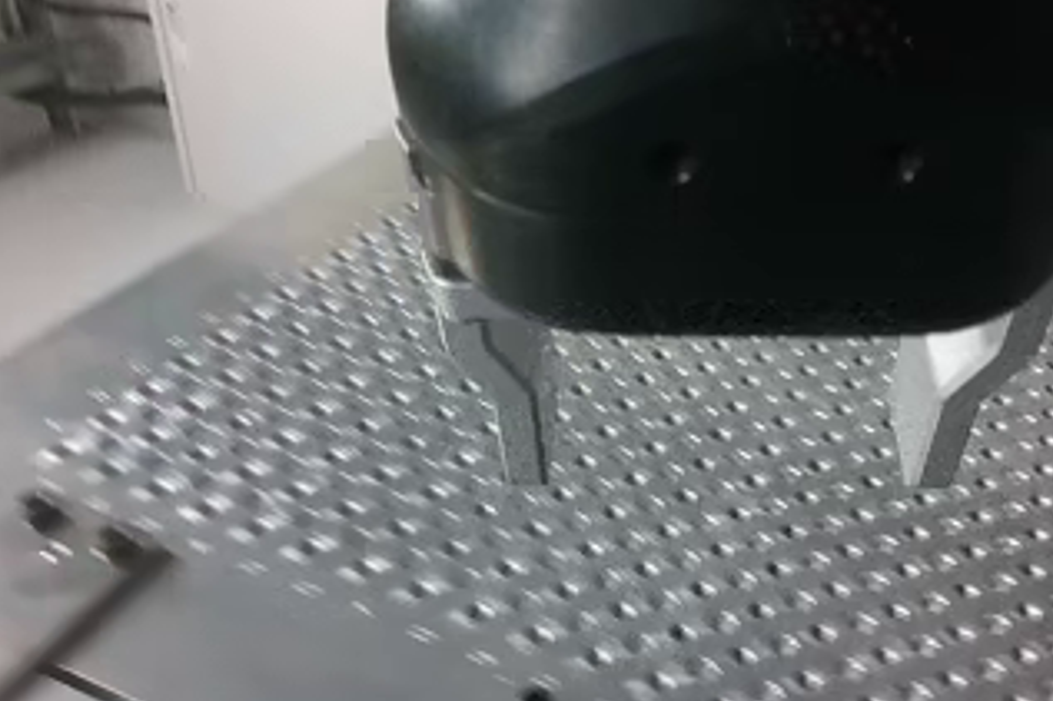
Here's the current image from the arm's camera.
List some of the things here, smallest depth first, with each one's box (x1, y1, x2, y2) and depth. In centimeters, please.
- black bolt: [96, 525, 143, 568], 31.0 cm
- black bolt: [20, 492, 70, 535], 31.6 cm

